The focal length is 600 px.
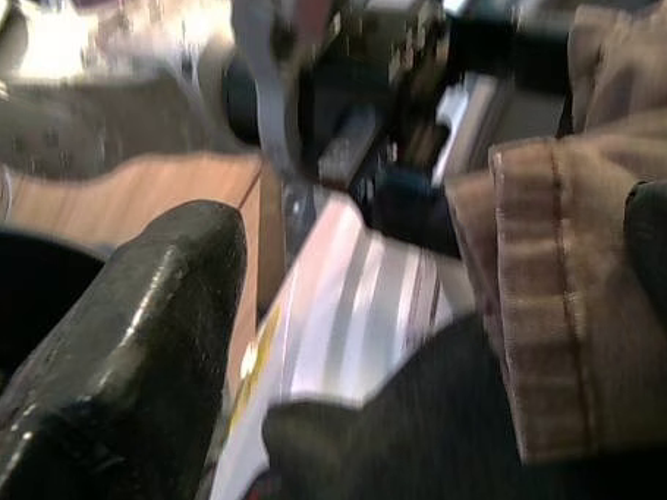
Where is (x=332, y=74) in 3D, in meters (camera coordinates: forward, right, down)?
(0.171, 0.000, -0.051)

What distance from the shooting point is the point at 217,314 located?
0.080 metres

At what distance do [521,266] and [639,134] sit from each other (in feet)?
0.127

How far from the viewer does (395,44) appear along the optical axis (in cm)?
17.2

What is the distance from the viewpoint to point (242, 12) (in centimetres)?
15.1

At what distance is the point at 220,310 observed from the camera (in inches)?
3.21

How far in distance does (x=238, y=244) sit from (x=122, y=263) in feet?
0.075

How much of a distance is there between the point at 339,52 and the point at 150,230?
0.341ft

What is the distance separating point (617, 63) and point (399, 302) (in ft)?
0.643

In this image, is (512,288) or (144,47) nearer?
(512,288)

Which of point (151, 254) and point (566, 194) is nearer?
point (151, 254)

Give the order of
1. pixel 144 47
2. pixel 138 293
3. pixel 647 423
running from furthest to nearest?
pixel 144 47
pixel 647 423
pixel 138 293

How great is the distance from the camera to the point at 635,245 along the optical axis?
0.092m

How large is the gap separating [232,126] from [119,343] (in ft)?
0.556

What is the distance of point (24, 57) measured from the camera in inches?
9.14

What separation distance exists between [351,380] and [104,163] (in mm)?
160

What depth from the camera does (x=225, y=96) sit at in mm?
213

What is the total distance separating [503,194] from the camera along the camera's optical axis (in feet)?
0.375

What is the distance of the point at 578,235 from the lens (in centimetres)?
11.0

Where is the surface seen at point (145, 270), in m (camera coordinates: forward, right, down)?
(0.071, -0.022, 0.002)

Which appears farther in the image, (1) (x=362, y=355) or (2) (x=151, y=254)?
(1) (x=362, y=355)

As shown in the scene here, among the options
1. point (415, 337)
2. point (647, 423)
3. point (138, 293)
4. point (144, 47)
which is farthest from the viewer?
point (415, 337)

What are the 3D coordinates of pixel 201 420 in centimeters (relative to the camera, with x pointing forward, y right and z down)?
(7.6, -1.6, 2.1)
